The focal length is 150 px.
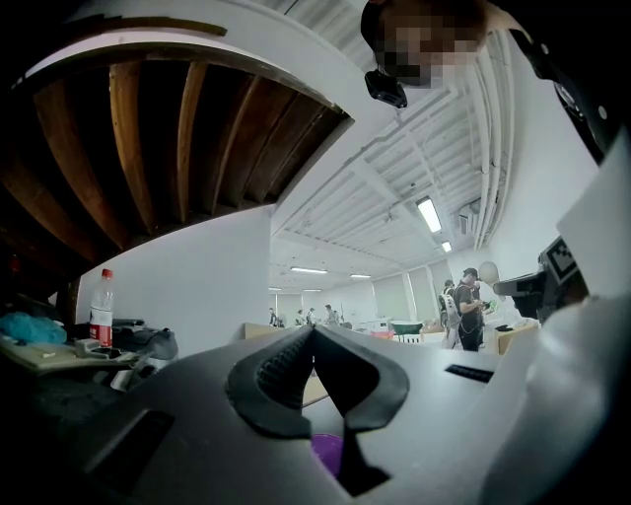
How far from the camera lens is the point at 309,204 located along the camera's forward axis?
166.4 cm

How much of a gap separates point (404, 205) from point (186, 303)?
261.9cm

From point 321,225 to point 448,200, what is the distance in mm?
2261

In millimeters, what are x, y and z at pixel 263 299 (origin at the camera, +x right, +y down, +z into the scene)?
(-487, 459, 1408)

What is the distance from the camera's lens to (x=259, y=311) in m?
1.340

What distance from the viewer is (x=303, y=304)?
5202 mm

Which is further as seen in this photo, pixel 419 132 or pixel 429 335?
pixel 429 335

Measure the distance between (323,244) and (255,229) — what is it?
5.802 feet

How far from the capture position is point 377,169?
1.483 meters

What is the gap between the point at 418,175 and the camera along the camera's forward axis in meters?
1.520

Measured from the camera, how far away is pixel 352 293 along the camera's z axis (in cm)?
548.6

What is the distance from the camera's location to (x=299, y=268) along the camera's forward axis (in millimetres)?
3823

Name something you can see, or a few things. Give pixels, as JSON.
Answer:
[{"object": "lid", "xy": [325, 452]}]

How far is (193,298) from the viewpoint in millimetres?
980

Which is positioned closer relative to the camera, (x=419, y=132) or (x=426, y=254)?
(x=419, y=132)

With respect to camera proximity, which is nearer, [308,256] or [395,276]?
[308,256]

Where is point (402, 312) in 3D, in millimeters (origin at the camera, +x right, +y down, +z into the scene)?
(3198, 2095, 4625)

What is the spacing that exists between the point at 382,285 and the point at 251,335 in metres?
5.135
